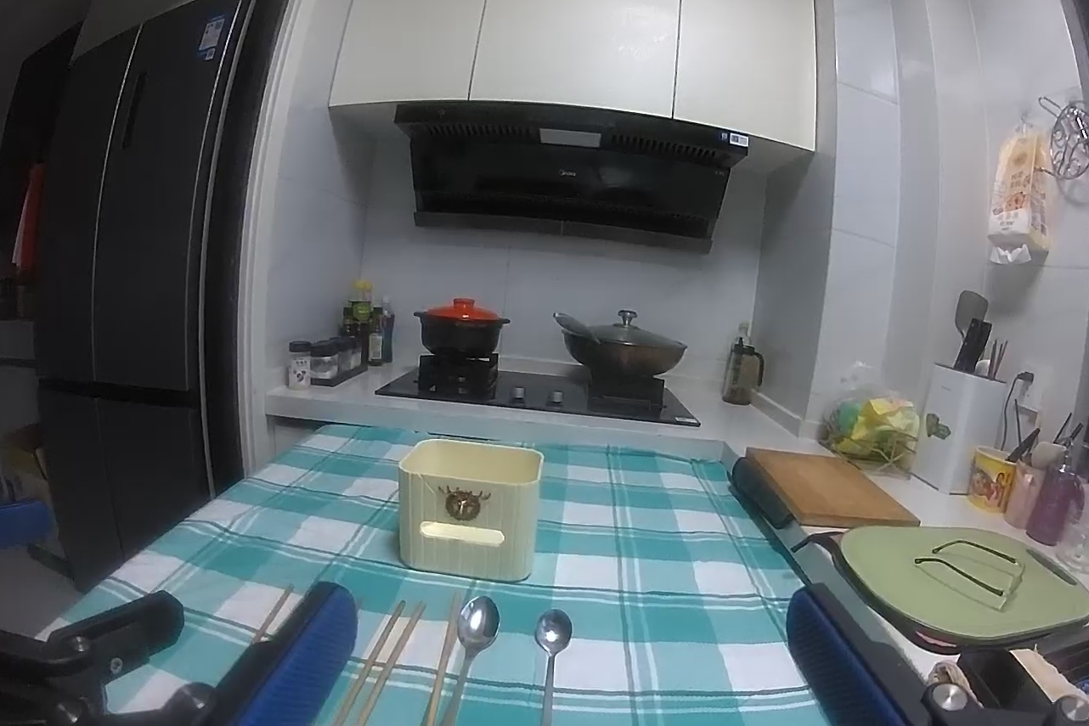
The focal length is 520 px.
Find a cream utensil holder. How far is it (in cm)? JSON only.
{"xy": [467, 496], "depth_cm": 55.4}
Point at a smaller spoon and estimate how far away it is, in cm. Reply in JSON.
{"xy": [552, 627], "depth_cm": 48.5}
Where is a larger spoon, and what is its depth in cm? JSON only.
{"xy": [476, 627], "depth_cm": 47.3}
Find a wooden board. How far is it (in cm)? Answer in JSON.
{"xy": [826, 492], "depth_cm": 74.2}
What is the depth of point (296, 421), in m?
1.065
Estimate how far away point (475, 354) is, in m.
1.297
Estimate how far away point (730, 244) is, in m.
1.498
